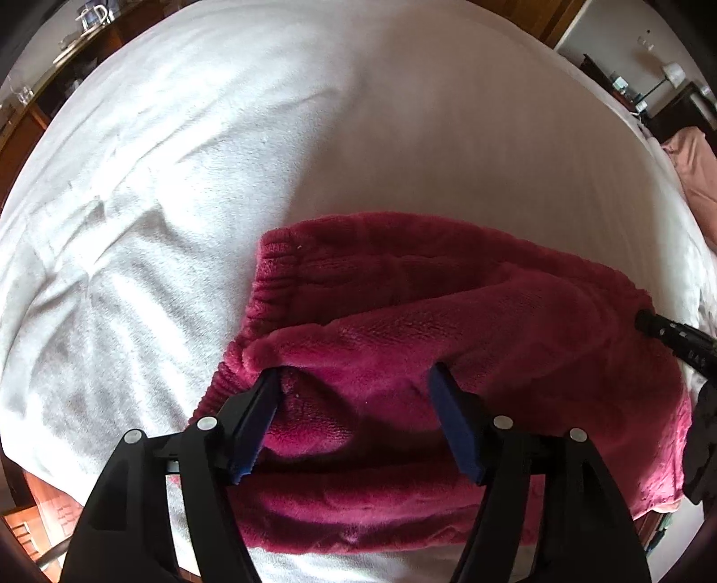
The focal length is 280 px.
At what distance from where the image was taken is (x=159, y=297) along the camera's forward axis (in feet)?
0.591

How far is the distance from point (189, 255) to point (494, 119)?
29.0 cm

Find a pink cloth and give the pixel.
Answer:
[695, 166]

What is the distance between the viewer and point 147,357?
0.172 meters

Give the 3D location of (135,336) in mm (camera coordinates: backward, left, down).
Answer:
(-172, 176, 28)

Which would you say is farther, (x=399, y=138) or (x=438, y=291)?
(x=399, y=138)

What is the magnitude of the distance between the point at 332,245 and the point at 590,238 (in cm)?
25.9

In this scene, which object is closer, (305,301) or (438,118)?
(305,301)

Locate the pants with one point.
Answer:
(471, 314)

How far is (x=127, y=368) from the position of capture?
0.540 feet

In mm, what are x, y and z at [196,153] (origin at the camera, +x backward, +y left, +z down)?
(-180, 129, -121)

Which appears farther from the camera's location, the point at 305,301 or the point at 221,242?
the point at 221,242

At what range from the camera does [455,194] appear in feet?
0.621

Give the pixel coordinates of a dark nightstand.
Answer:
(672, 112)

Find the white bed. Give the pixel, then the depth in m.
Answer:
[314, 112], 0.184 m

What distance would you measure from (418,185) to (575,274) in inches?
5.37

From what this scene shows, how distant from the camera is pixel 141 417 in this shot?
0.516ft

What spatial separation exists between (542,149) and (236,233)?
292mm

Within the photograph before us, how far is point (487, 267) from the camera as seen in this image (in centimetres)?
15.7

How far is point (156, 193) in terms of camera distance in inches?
7.03

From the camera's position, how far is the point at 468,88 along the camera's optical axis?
0.639 feet
